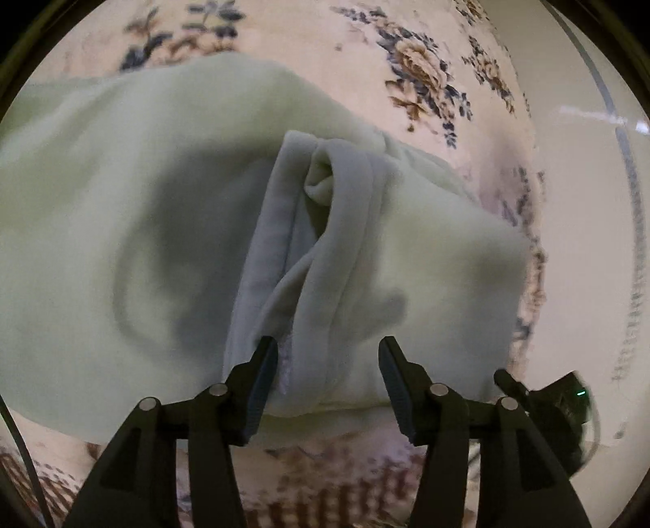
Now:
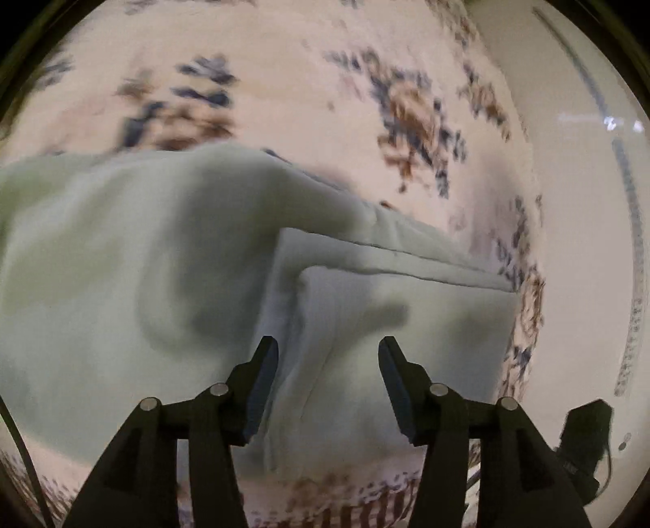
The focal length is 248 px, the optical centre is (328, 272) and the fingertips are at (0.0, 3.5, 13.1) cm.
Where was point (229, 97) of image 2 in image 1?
[236, 30]
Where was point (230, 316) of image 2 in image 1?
[218, 227]
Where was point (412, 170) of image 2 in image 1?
[420, 114]
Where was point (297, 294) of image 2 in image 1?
[300, 201]
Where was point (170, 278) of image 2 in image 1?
[155, 192]
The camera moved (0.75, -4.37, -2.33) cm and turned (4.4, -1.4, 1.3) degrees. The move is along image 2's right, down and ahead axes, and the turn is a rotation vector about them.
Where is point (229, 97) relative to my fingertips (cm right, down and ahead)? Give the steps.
Same point in image 1: (236, 30)
Lens distortion: too large to triangulate
Depth by eye ≈ 16.8 cm
Right of the camera ≈ -8.9 cm
Down from the camera ≈ -15.8 cm
From the fingertips = (right, down, depth) - fingertips = (-8.9, -15.8, 16.8) - (0.0, 3.5, 13.1) = (-8.9, -19.3, 3.7) cm
Is that point where the fingertips would close? no
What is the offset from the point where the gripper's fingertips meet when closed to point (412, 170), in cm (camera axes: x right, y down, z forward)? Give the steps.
Same point in image 1: (420, 114)
Lens distortion: too large to triangulate
Depth by eye ≈ 26.0 cm
Right of the camera ≈ 9.9 cm
Down from the camera ≈ -12.0 cm
From the fingertips = (right, down, depth) - fingertips = (9.9, -12.0, 26.0) - (0.0, 3.5, 13.1) = (9.9, -15.5, 12.9) cm
Is that point where the fingertips would close? no
